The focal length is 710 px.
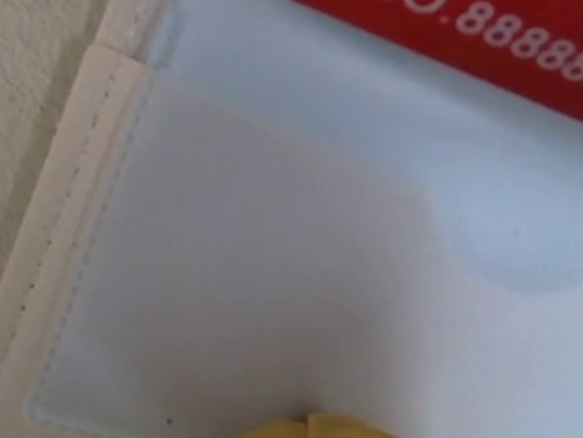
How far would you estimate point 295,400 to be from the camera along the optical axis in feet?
0.309

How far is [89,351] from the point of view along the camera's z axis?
3.52 inches

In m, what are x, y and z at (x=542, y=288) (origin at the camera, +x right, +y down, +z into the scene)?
(0.033, 0.009, 0.092)

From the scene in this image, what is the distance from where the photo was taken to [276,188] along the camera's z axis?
0.084 metres

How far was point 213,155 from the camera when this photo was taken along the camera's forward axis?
0.082 m

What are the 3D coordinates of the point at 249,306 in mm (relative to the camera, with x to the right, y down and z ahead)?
(-5, 11, 89)

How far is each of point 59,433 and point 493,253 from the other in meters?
0.060

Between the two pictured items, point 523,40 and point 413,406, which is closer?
point 523,40

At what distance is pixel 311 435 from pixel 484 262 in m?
0.030

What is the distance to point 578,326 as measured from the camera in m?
0.095

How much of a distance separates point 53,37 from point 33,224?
0.86 inches

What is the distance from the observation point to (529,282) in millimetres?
92

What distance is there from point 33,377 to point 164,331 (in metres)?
0.017

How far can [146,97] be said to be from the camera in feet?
0.261

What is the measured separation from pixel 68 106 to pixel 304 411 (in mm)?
49

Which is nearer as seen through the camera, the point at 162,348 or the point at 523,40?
the point at 523,40

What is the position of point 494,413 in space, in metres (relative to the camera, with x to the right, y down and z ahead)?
(0.028, 0.027, 0.098)

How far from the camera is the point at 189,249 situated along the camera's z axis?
86 millimetres

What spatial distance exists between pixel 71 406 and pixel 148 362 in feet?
0.038

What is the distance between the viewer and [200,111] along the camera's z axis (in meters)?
0.081
